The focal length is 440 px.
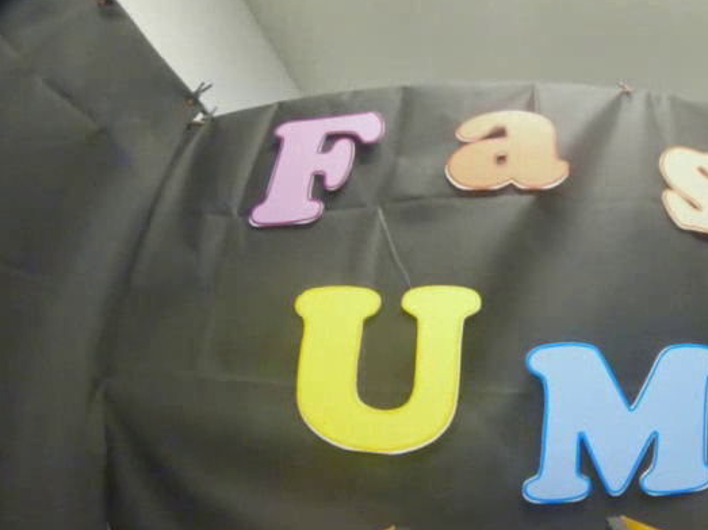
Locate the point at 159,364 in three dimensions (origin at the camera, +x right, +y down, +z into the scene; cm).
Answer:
(-44.8, 21.6, 87.4)

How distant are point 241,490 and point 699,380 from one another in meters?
0.89

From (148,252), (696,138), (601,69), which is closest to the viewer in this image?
(696,138)

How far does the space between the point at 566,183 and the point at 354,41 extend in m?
2.06

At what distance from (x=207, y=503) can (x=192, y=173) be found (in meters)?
0.91

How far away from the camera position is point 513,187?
0.82 m

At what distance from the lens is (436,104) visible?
0.99 m

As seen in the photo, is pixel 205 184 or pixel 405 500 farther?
pixel 205 184

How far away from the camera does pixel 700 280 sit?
24.20 inches

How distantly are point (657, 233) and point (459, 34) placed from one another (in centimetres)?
196.1

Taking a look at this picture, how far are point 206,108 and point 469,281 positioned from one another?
113.6cm

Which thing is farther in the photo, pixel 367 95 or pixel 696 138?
pixel 367 95

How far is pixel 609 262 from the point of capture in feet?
2.25

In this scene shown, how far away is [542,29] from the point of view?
1856 millimetres

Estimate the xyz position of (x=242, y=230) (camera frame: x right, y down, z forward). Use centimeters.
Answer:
(-26.0, -9.5, 98.2)

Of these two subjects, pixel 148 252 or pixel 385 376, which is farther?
pixel 148 252

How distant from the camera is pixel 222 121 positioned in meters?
1.22

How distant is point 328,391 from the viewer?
2.417 ft

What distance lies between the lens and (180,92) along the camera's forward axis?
1.24 meters

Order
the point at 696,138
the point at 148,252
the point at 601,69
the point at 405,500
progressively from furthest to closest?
the point at 601,69, the point at 148,252, the point at 696,138, the point at 405,500

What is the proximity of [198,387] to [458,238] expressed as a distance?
0.62 meters

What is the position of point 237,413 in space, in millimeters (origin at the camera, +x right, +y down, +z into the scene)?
(-242, 304, 778)

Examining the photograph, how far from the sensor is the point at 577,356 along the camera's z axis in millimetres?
632
